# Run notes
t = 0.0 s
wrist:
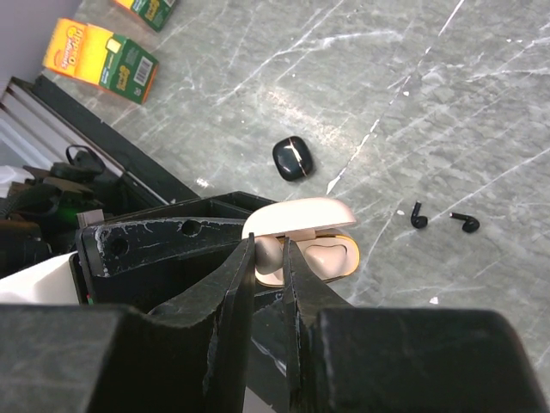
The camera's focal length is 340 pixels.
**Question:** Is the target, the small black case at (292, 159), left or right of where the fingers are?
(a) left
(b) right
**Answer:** (b) right

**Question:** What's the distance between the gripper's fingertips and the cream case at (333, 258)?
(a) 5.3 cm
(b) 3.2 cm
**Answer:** (b) 3.2 cm

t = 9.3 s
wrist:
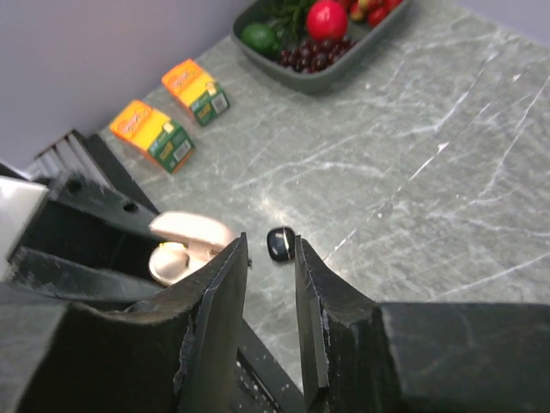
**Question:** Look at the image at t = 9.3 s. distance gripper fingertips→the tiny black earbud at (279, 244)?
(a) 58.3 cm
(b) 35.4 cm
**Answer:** (b) 35.4 cm

